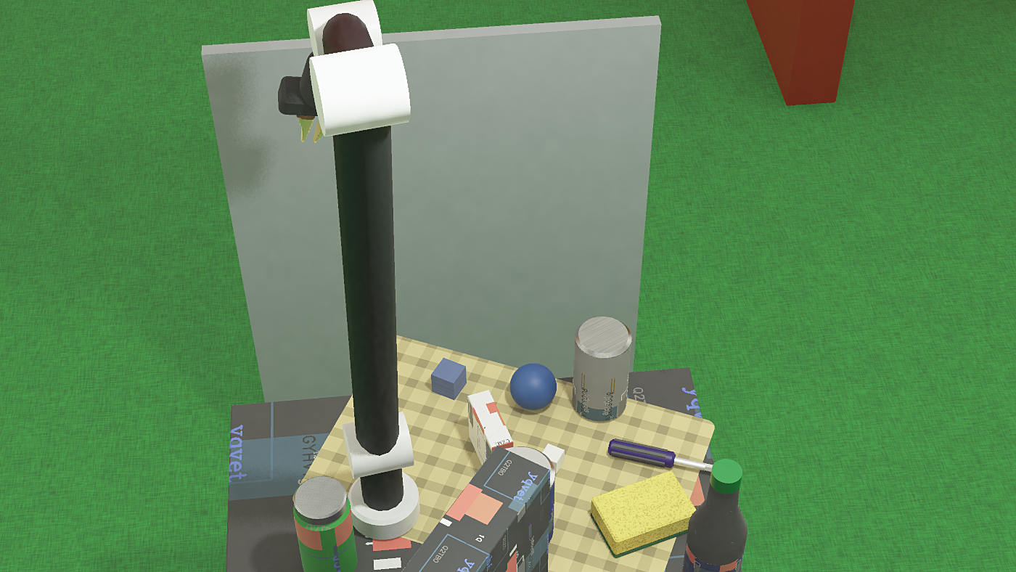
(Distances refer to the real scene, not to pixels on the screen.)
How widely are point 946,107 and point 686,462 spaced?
1.73 m

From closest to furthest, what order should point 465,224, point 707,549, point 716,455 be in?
point 707,549 < point 465,224 < point 716,455

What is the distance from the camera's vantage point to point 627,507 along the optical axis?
5.471 feet

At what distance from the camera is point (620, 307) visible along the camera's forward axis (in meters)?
2.29

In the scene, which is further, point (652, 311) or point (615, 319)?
point (652, 311)

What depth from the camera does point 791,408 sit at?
2596 mm

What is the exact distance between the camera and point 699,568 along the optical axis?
152.9 centimetres

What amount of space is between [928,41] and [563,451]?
1.99m

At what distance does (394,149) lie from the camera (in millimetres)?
2022

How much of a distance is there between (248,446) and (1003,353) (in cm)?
150.7

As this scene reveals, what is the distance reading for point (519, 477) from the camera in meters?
1.39

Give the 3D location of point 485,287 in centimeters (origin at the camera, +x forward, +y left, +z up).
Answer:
(222.5, 3.3, -0.2)

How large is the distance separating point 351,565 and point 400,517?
0.247 ft

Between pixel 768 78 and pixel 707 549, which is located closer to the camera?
pixel 707 549

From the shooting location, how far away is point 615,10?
3448 mm

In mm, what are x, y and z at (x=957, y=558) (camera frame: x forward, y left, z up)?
(2374, -715, -433)

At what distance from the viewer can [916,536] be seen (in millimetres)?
2405

